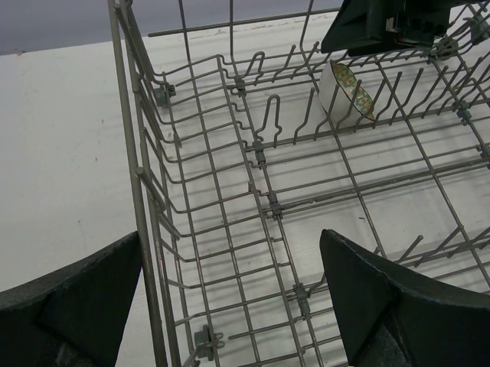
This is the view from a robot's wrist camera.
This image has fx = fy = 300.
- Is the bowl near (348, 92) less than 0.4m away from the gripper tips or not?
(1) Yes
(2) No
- 1
